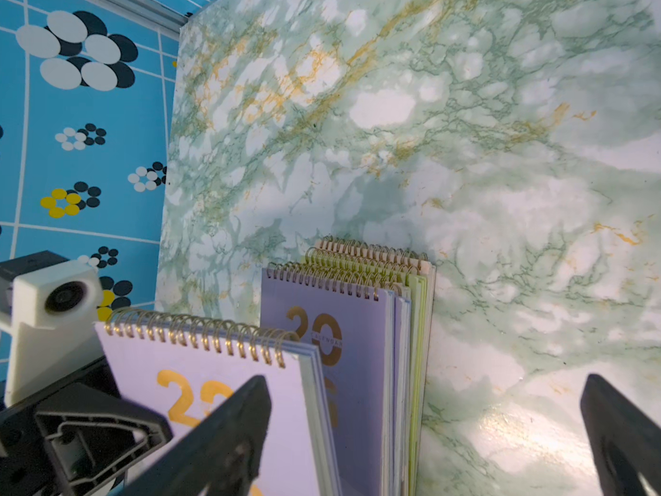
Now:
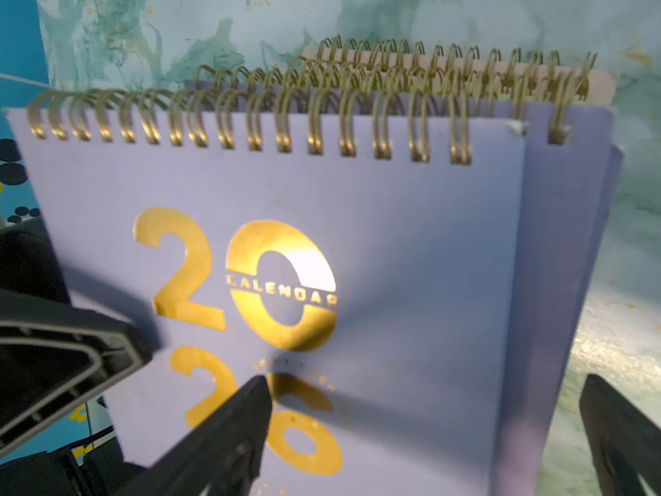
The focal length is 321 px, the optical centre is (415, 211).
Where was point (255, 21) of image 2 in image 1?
[292, 221]
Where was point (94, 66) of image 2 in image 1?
[195, 234]
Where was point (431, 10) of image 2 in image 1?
[370, 226]
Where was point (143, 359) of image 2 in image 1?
moved
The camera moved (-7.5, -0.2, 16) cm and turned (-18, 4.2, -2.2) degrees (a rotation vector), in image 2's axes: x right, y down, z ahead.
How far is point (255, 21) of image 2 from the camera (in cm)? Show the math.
Same point in image 1: (292, 221)
Lens distortion: small, but non-square pixels can throw off triangulation
Depth by eye: about 20.3 cm
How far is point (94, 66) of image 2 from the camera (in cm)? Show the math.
Same point in image 1: (195, 234)
Lens distortion: small, but non-square pixels can throw off triangulation
Depth by eye: about 32.8 cm
